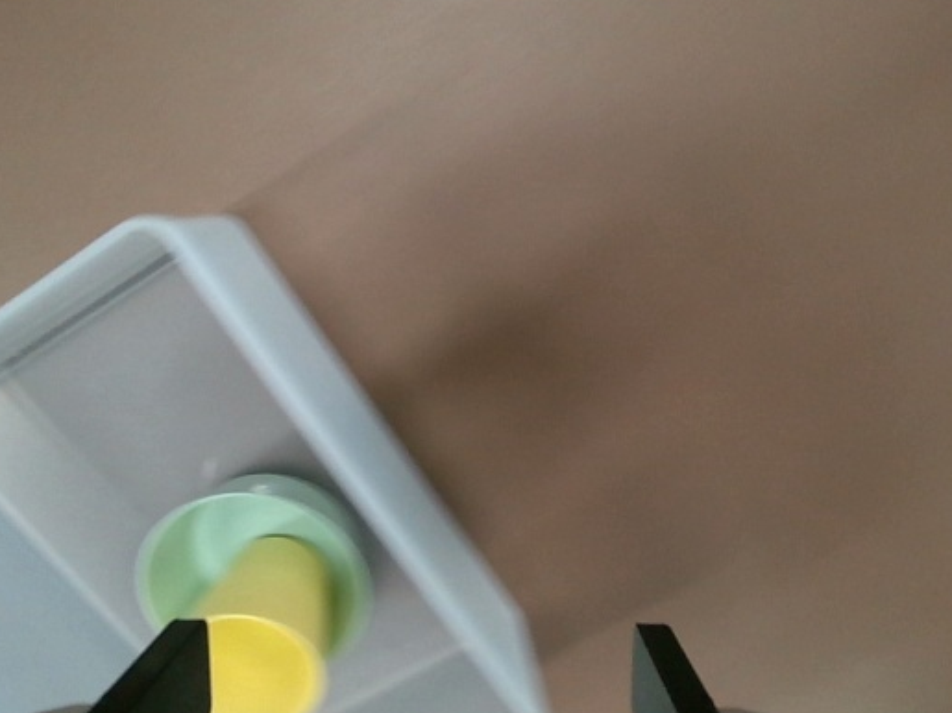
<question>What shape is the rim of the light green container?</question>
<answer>Round, like a circle</answer>
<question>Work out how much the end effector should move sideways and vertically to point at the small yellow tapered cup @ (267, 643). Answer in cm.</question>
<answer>8.9 to the left / 9.0 down</answer>
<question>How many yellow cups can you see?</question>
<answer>I can see one yellow cup.</answer>
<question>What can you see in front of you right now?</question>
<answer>I see a pale plastic bin on a brown surface, with a yellow cup leaning inside a light green cup or bowl in it, and the dark tips of my gripper at the bottom edge.</answer>
